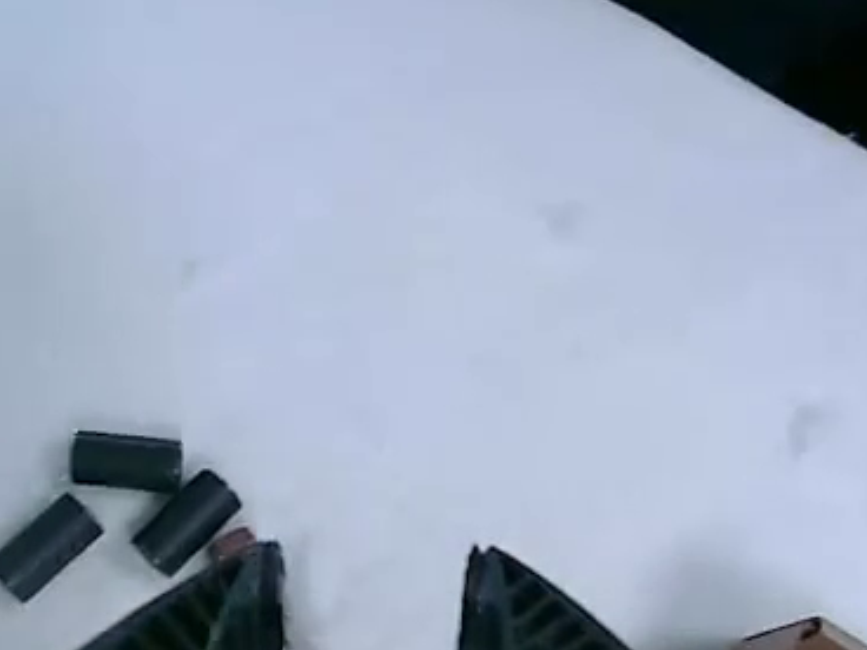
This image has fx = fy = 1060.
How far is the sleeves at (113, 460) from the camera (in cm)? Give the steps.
Physical size ≈ 3.5 cm
Edges: (69, 457), (182, 467)
Size in pixels = √((182 - 69)² + (467 - 457)²) = 113 px
Depth = focal length × physical size / size in pixels = 1060 × 3.5 / 113 = 32.8 cm
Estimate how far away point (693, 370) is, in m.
0.378
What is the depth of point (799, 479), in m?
0.371
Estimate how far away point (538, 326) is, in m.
0.377
